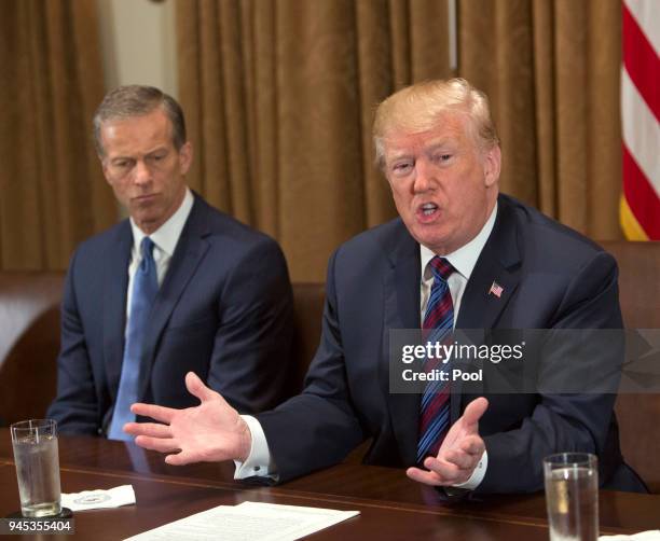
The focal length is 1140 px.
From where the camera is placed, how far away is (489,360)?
248cm

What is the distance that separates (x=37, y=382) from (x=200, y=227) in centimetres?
95

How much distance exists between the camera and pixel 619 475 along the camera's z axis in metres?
2.53

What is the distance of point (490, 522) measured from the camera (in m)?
1.85

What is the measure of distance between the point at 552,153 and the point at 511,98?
226 mm

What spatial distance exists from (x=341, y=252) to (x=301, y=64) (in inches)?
59.6

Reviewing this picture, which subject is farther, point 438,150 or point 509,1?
point 509,1

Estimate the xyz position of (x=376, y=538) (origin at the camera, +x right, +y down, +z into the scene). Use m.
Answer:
(0.07, 0.42, 1.79)

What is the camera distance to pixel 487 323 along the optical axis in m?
2.50

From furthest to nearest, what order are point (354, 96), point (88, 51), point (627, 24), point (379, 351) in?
point (88, 51) → point (354, 96) → point (627, 24) → point (379, 351)

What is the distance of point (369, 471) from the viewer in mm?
2268

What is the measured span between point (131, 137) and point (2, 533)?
1.83m

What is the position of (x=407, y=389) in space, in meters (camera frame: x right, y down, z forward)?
(0.17, 0.27, 2.55)

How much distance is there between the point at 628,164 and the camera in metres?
3.39

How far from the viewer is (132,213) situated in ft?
11.7

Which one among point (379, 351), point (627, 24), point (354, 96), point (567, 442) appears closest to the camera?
point (567, 442)

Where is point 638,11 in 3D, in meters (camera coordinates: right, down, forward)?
(0.90, -0.75, 3.31)

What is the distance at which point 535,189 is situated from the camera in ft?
12.6

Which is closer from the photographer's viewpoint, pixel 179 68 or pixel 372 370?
pixel 372 370

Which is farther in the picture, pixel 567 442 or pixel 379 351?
pixel 379 351

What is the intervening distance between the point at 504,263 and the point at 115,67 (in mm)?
2924

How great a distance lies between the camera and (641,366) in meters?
2.82

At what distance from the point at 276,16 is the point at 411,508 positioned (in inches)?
105
